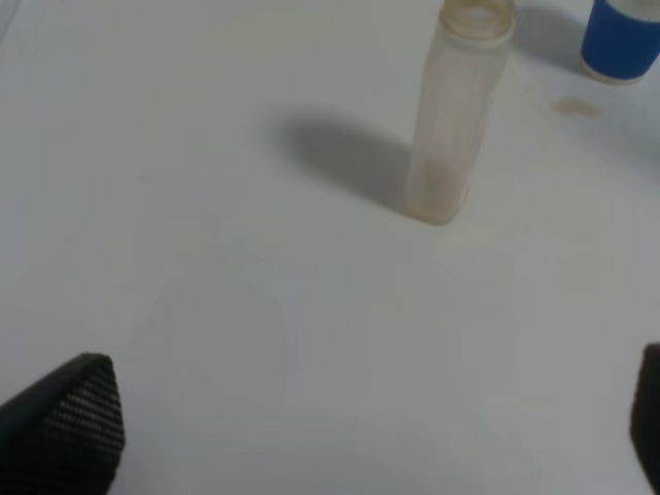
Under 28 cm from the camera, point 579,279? Nope
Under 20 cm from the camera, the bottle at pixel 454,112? Nope
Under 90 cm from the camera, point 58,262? Yep
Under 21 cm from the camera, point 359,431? Nope
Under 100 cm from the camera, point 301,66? Yep
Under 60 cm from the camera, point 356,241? Yep
